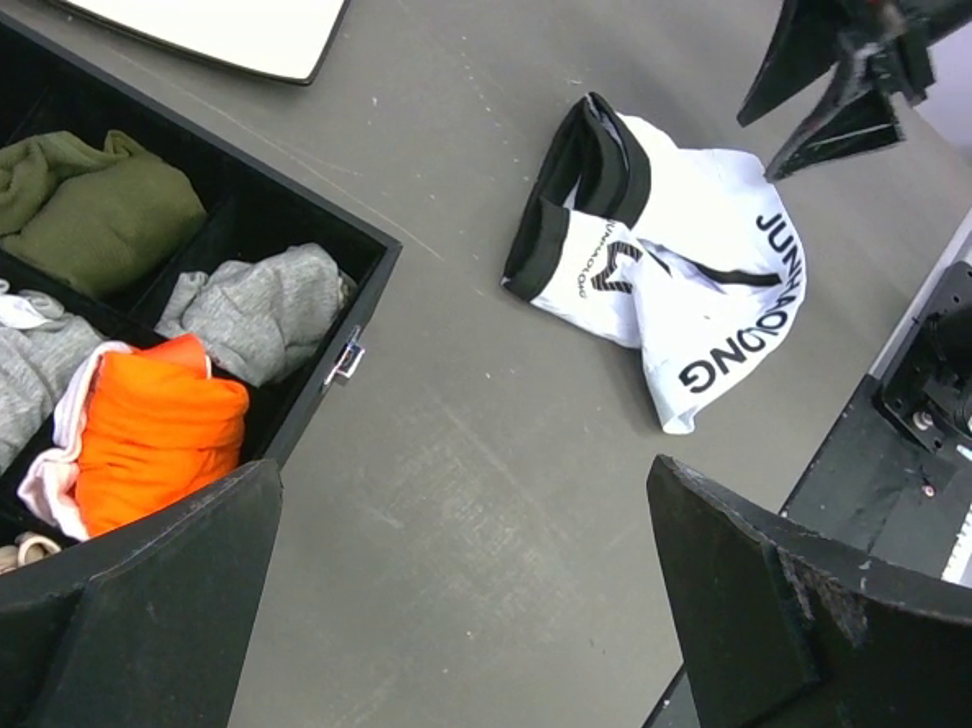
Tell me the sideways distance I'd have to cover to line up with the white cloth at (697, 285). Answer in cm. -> 15.8 centimetres to the right
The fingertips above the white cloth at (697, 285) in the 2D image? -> No
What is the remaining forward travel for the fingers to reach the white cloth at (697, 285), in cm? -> Around 25.2 centimetres
